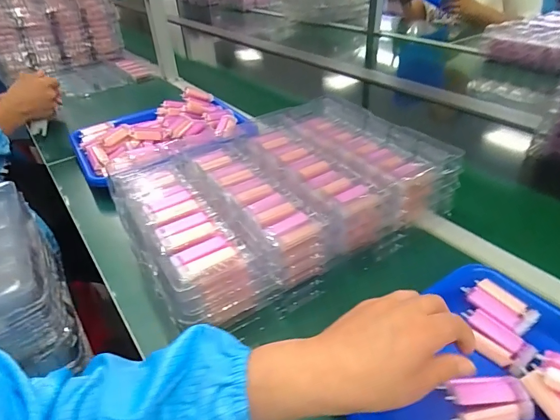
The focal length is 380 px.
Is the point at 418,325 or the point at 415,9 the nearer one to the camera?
the point at 418,325

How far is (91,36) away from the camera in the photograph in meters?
1.443

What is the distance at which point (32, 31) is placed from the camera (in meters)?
1.340

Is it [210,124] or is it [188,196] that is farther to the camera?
[210,124]

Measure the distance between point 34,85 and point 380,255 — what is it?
2.722 ft

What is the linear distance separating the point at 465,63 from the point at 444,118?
40.4cm

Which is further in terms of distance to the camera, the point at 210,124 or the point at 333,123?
the point at 210,124

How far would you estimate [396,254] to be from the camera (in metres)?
0.512

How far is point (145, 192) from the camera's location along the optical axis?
1.728ft

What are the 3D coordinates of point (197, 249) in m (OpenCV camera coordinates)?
(-0.086, 0.041, 0.394)

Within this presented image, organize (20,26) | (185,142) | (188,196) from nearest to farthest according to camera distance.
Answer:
(188,196)
(185,142)
(20,26)

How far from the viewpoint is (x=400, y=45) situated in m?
1.906

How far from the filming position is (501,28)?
1222 mm

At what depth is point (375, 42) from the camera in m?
1.701

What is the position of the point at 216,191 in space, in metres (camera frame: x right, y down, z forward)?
(-0.083, -0.025, 0.503)

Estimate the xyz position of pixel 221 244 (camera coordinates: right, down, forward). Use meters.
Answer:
(-0.062, 0.037, 0.404)

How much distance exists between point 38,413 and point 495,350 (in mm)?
393

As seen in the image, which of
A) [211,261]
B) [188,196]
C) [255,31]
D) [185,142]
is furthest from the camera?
[255,31]

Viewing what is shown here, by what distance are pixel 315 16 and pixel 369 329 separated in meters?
1.855

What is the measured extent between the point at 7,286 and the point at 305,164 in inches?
16.73

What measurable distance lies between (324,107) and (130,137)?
37.7 cm

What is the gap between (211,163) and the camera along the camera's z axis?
581 mm

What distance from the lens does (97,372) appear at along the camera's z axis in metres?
0.302
